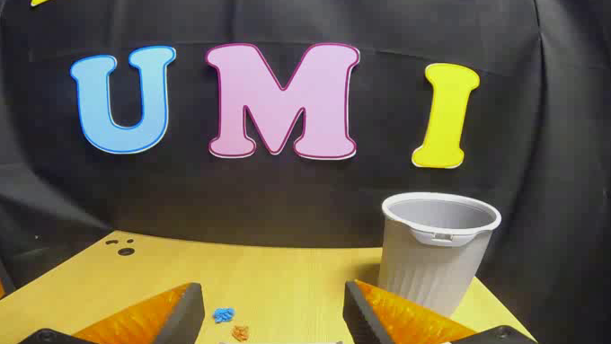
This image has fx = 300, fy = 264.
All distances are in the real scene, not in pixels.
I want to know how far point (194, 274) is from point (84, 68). Roughly 27.5 inches
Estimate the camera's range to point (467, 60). Roughly 26.0 inches
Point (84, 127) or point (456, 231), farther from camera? Point (84, 127)
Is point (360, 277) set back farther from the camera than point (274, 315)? Yes
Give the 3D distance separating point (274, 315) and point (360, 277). Roughly 10.1 inches
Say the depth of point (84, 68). Roughly 22.2 inches
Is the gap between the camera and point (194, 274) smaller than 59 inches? Yes
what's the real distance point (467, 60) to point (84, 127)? Roughly 43.1 inches
